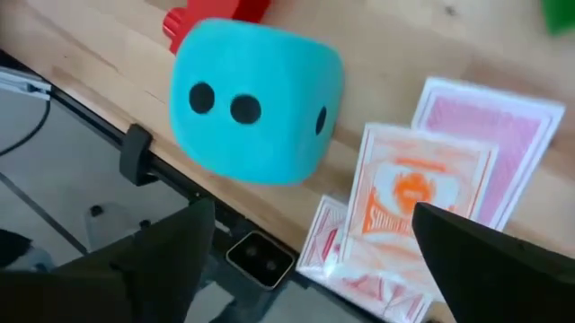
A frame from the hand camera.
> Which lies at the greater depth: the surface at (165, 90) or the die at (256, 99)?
surface at (165, 90)
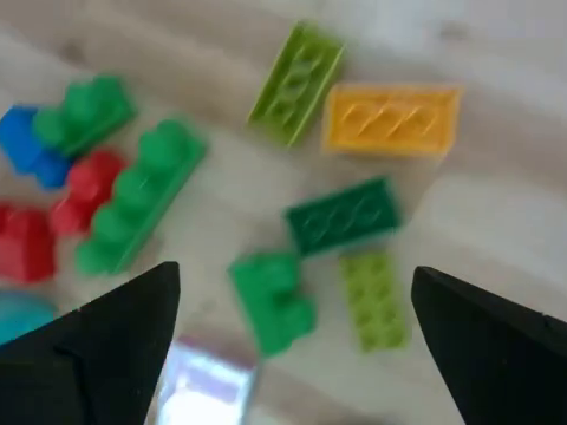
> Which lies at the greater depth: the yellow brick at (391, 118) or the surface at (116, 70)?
surface at (116, 70)
